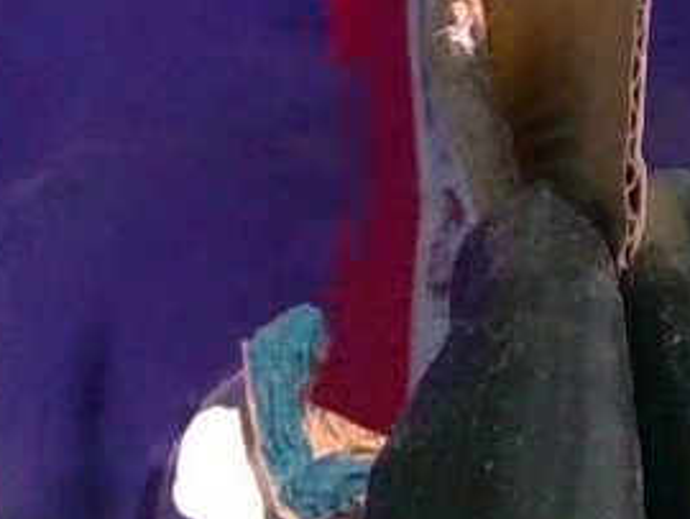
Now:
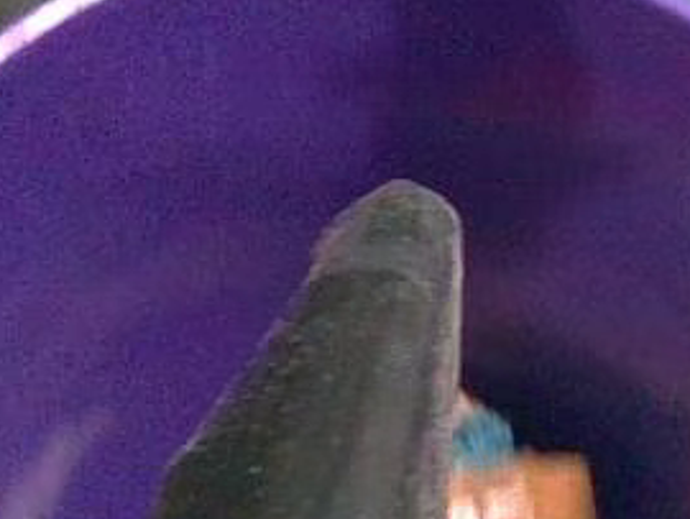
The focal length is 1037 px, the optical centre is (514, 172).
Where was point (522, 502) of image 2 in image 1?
hidden
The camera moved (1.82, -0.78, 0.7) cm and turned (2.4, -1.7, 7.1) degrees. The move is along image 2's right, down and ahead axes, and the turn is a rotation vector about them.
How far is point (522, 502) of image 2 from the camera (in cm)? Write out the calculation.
Match in image 1: hidden, so can't triangulate
Estimated depth ≈ 44.6 cm
